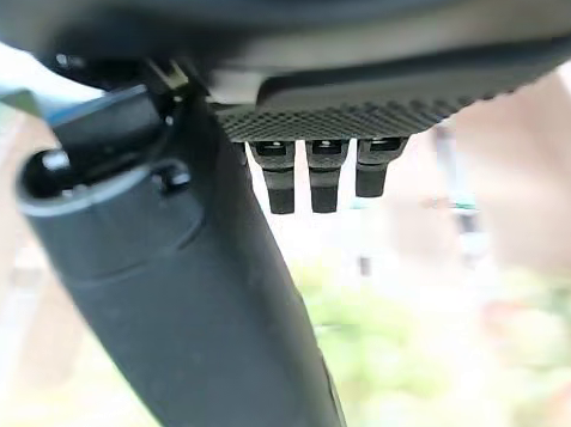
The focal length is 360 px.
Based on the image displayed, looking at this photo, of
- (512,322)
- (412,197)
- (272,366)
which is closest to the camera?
(272,366)

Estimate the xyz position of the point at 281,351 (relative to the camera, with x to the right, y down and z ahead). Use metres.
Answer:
(-0.001, 0.027, 0.070)

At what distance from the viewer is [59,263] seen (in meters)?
0.054

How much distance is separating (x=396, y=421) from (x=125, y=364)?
162 mm

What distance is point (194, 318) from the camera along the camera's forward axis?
0.060 m

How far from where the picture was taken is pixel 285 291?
71mm

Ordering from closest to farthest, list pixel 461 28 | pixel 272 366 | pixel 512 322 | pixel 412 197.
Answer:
pixel 461 28, pixel 272 366, pixel 512 322, pixel 412 197

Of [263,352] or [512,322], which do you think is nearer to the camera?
[263,352]

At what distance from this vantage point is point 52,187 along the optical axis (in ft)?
0.180

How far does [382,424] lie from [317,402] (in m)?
0.120

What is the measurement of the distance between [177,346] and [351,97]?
0.169 ft

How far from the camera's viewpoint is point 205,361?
0.210ft

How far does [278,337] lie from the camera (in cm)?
6.8

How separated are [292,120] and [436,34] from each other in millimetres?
33

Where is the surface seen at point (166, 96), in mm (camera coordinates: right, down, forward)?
(-18, -17, 55)

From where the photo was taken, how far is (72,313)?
11.57 inches

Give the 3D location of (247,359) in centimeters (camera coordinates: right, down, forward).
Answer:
(-0.7, 2.8, 6.6)

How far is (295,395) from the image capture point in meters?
0.075

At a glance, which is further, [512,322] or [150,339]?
[512,322]

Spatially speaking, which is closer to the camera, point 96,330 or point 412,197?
point 96,330

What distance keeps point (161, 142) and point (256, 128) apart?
2.9cm

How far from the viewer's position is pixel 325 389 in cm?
8.3
